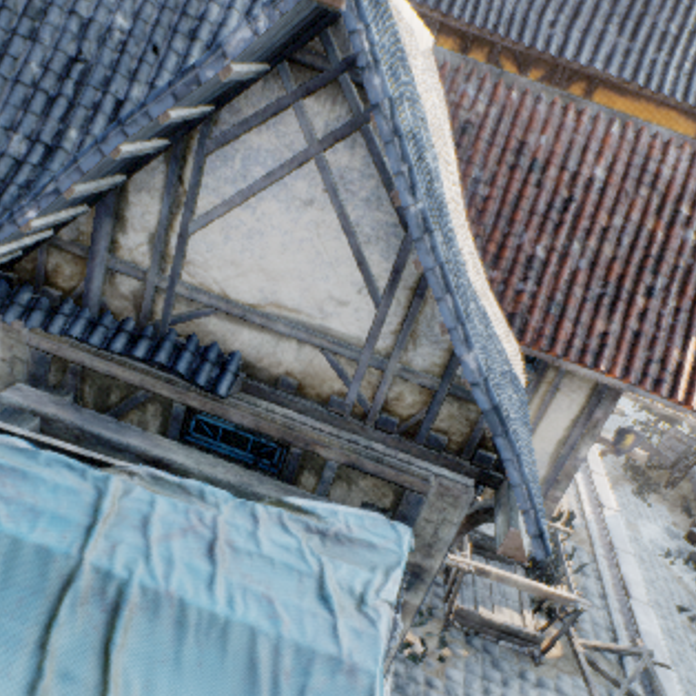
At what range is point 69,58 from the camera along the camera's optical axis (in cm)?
657

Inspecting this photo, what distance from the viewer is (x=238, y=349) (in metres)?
5.71

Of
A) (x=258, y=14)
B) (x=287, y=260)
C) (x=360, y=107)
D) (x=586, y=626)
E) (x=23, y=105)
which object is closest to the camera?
(x=258, y=14)

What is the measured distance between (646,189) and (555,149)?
1430 mm

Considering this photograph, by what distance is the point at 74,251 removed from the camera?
5677 mm

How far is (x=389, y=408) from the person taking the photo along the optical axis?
5.67 m

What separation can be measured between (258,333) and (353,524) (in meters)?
1.68

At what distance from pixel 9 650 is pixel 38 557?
0.60 meters

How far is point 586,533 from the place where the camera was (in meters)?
12.7

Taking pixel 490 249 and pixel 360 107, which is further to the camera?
pixel 490 249

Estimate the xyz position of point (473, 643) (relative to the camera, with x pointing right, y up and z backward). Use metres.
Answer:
(1.65, -3.93, -8.95)

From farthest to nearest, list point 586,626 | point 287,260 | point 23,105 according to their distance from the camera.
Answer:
point 586,626 → point 23,105 → point 287,260

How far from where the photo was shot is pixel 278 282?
5.50 meters

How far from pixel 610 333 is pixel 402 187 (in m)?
6.58

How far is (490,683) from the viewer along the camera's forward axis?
8372 mm

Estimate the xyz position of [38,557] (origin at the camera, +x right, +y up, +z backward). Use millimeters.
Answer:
(-1750, -1191, -3814)

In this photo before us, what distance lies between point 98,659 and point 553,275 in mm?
8436

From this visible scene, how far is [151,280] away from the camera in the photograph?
561cm

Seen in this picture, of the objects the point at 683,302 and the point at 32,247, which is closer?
the point at 32,247

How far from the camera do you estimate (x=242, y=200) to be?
5.31 meters

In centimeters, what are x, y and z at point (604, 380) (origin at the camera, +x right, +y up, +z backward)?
(350, -51, -990)

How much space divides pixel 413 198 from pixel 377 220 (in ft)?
2.90

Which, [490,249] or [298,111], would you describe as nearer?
[298,111]
